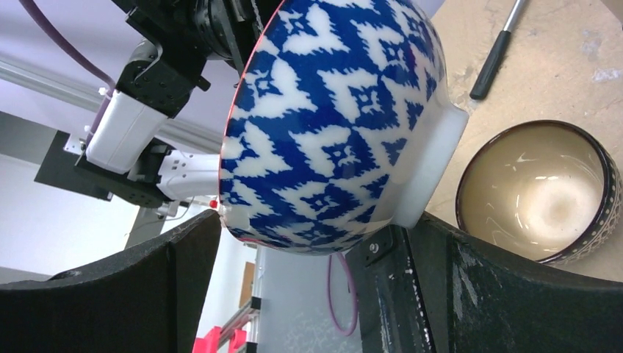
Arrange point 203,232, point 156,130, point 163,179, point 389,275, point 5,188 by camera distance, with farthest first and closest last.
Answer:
point 5,188 > point 163,179 > point 389,275 > point 156,130 > point 203,232

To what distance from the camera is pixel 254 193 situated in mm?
98

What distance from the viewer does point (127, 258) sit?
87 millimetres

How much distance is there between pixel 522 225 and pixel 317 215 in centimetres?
25.8

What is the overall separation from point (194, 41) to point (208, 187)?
24.6 centimetres

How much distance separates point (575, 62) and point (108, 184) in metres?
0.560

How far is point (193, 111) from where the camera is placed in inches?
27.78

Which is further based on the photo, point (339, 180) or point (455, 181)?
point (455, 181)

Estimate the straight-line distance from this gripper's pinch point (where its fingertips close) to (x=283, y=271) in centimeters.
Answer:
63.3

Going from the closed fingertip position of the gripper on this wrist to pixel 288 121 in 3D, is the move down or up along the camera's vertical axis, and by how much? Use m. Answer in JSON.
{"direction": "up", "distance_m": 0.032}

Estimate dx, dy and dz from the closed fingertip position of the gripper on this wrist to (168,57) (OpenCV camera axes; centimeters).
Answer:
(-11.7, -11.4, 10.3)

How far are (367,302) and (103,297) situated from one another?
1.339 ft

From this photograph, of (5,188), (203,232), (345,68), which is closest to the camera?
(345,68)

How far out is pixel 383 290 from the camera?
414 millimetres

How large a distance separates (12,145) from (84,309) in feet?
10.451

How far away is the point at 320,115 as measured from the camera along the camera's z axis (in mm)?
89

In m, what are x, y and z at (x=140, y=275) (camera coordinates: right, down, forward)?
(-0.046, 0.024, 0.082)

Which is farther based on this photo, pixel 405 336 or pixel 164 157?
pixel 164 157

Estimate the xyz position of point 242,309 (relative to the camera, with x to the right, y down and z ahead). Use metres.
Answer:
(-0.196, 0.336, 0.835)

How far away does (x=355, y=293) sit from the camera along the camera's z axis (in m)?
0.464

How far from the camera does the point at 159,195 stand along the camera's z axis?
1.539ft

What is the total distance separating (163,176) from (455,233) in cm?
44.1

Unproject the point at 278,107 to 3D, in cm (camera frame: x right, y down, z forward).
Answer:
(-1.1, -2.0, 8.8)

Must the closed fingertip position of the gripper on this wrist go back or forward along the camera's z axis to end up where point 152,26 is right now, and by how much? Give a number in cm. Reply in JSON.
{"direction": "forward", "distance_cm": 9.2}

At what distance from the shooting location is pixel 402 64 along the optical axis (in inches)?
3.73

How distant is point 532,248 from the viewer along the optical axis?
26.6cm

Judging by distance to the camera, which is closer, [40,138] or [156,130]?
[156,130]
